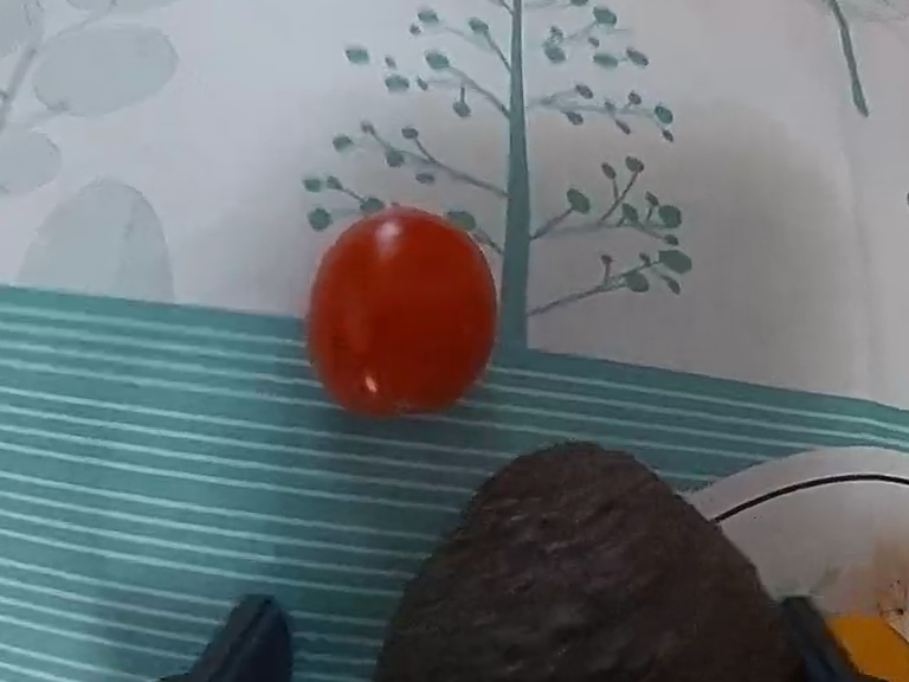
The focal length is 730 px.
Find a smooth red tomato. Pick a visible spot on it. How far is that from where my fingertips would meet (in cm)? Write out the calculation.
Where the fingertips would meet: at (514, 606), depth ≈ 13.1 cm
Smooth red tomato: at (399, 322), depth ≈ 11.5 cm
Ahead = object depth - fingertip depth = 11.5 - 13.1 = -1.6 cm
Right of the fingertips ≈ -1.8 cm
Down from the fingertips ≈ -5.0 cm
Total distance = √(ahead² + right² + down²) = √((-1.6)² + (-1.8)² + (-5.0)²) = 5.5 cm
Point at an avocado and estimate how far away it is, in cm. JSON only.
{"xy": [590, 680], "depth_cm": 8.2}
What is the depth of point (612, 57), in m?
0.166
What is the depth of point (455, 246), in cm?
11.9
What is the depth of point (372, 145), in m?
0.148
